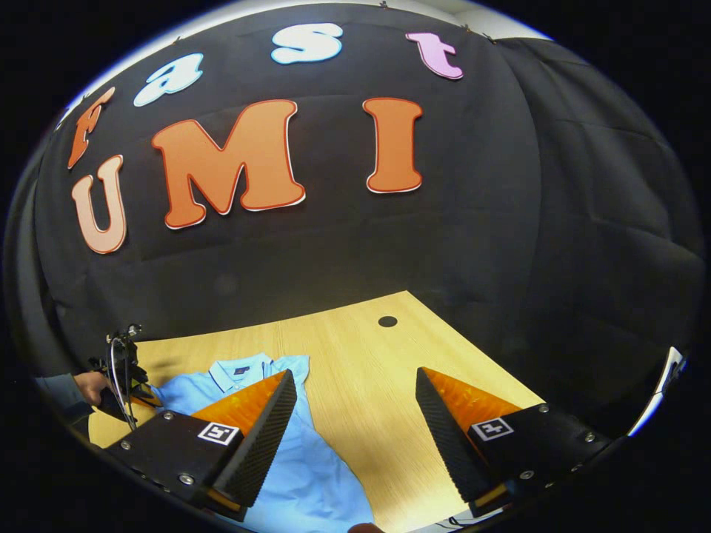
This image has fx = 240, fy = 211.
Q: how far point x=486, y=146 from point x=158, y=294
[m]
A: They're about 1.084 metres apart.
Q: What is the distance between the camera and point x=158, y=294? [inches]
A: Roughly 19.5 inches.
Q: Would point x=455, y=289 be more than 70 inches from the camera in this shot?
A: Nope
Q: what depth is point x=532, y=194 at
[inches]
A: Its depth is about 19.8 inches.
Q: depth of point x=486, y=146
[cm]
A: 55.7 centimetres, roughly.
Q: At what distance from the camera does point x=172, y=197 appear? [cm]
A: The depth is 40.5 centimetres.
